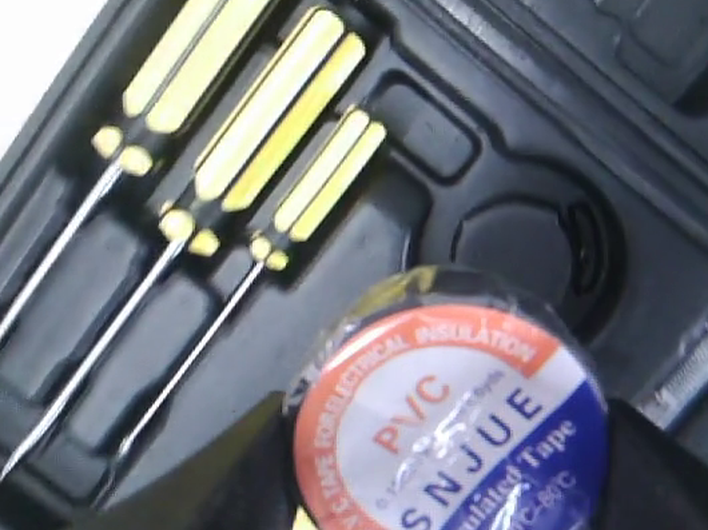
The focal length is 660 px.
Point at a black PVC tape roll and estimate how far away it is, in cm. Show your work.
Location: (448, 446)
Endpoints: (302, 370), (597, 496)
Size in the image = sqrt((597 - 302)^2 + (496 - 370)^2) = 321 px
Physical size: about 5.2 cm
Depth = focal length * physical size / size in the image = 660 * 5.2 / 321 = 10.7 cm
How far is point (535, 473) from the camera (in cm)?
10.7
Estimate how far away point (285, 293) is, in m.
0.20
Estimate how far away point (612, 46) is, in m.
0.17
